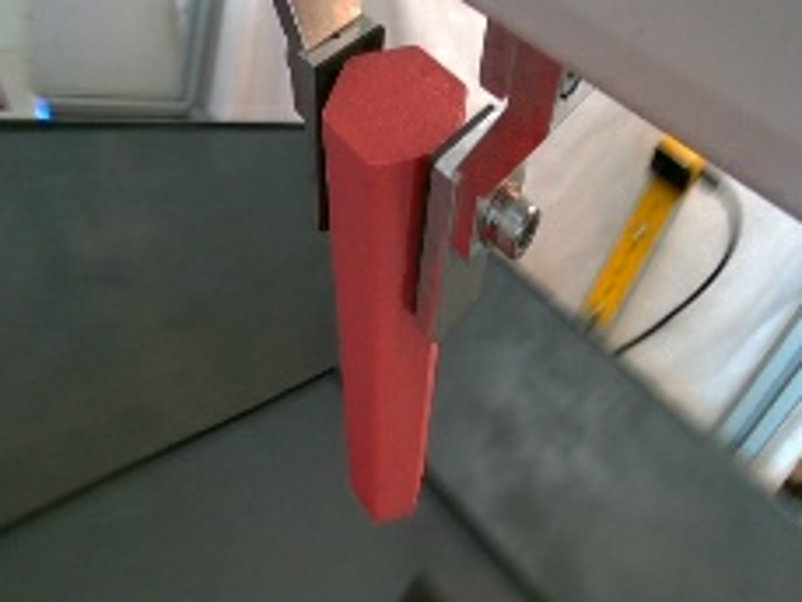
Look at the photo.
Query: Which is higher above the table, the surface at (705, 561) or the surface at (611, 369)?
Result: The surface at (611, 369).
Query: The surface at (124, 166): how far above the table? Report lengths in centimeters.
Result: Around 14.6 cm.
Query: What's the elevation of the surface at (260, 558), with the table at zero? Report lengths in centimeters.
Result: Around 0.0 cm.
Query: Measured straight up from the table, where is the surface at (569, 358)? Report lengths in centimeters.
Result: Around 12.9 cm.
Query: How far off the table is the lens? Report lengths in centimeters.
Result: Around 36.2 cm.
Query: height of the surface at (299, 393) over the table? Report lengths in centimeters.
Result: Around 0.0 cm.
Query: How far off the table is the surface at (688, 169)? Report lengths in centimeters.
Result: Around 29.9 cm.
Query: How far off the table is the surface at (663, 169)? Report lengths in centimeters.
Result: Around 28.8 cm.
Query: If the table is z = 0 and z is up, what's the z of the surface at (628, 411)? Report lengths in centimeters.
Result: Around 12.9 cm.
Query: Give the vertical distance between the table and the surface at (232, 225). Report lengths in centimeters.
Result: Around 11.2 cm.
